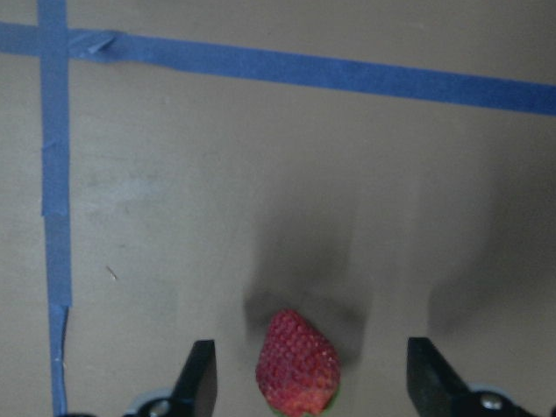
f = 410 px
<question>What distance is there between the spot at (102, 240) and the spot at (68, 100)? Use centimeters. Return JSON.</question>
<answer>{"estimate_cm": 5.4}</answer>
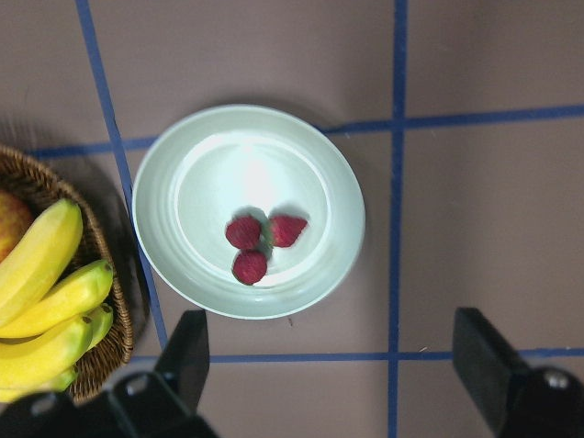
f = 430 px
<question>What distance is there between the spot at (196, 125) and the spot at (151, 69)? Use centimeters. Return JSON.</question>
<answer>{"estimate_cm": 5.8}</answer>
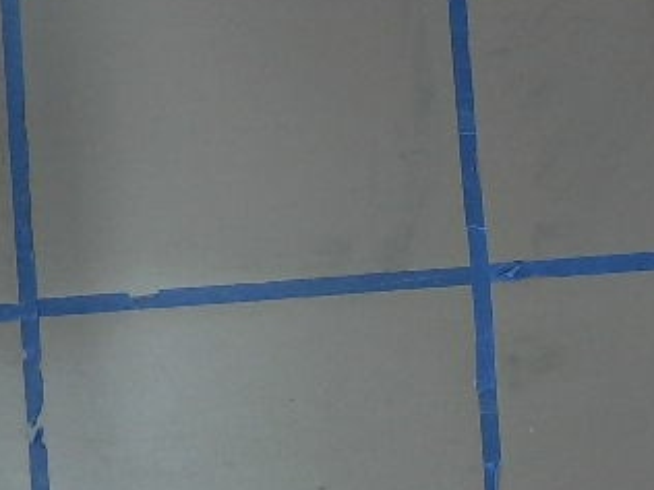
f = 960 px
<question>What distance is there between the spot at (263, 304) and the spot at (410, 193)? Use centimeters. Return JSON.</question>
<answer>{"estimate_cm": 10.0}</answer>
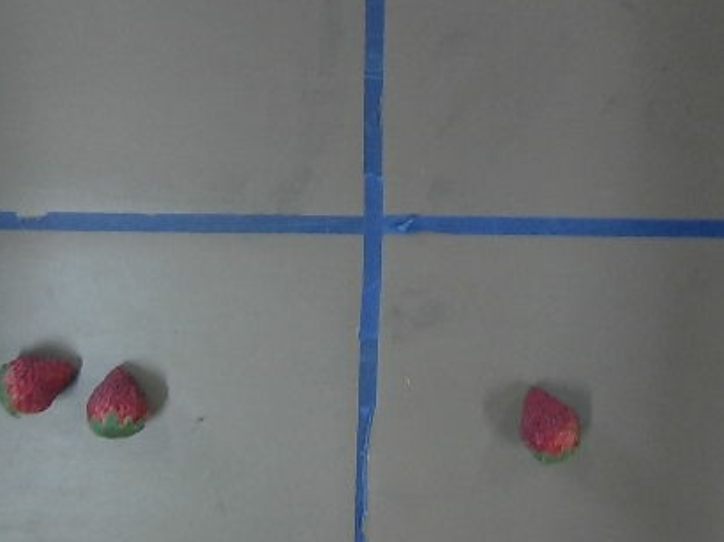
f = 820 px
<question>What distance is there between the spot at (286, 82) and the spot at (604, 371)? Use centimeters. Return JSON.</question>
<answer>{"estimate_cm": 23.3}</answer>
